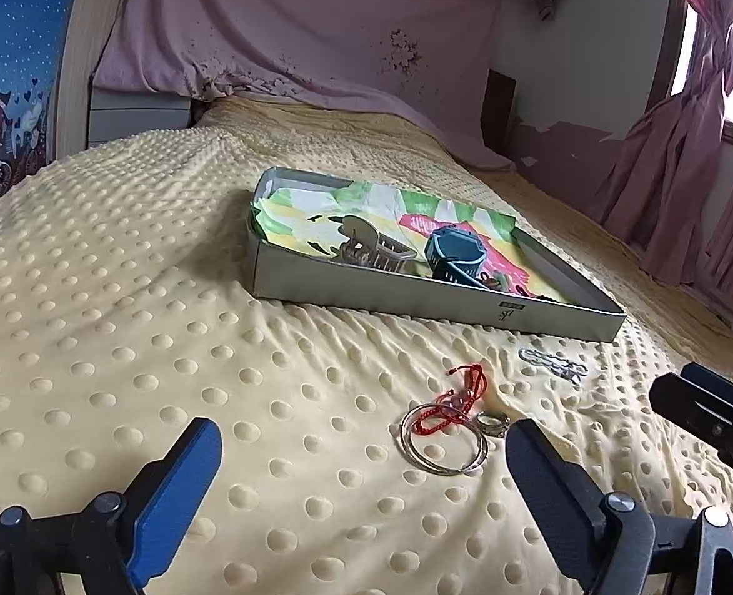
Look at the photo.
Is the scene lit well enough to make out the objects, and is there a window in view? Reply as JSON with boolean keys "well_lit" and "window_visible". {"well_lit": true, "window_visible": true}
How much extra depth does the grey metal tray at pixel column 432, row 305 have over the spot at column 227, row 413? ~10.8 cm
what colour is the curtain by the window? The curtain is a dusty pink-purple.
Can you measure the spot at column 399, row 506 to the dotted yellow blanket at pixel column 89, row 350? ~15.8 cm
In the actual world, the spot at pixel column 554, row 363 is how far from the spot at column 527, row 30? ~210.5 cm
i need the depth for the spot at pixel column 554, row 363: ~26.3 cm
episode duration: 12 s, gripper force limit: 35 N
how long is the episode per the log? 12 s
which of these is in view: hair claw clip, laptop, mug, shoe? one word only Clip
